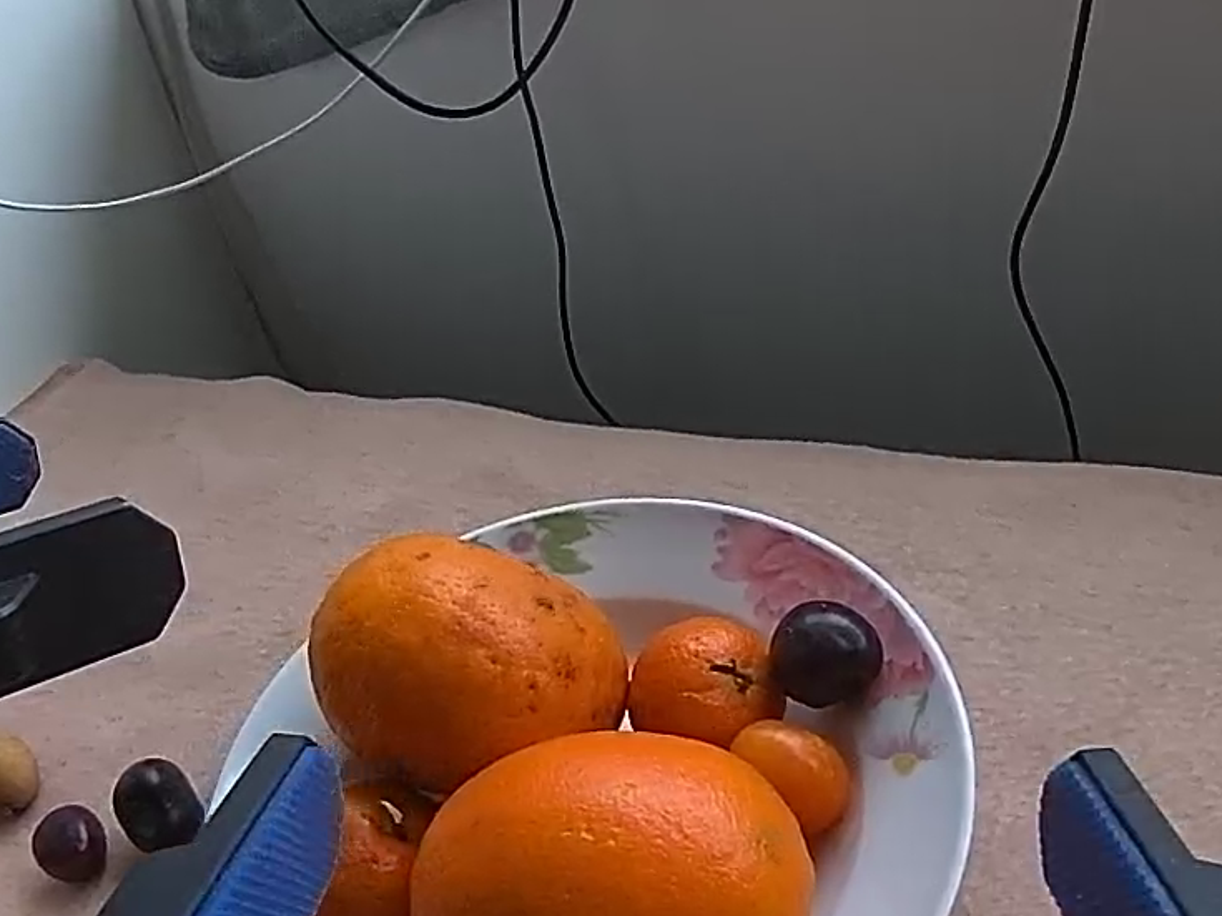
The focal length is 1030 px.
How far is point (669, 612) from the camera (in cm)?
26.8
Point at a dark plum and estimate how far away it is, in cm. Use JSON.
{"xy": [823, 655], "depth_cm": 22.2}
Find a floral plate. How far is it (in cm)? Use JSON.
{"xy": [928, 763], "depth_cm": 20.4}
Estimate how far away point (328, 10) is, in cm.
45.5
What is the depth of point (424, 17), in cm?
44.0
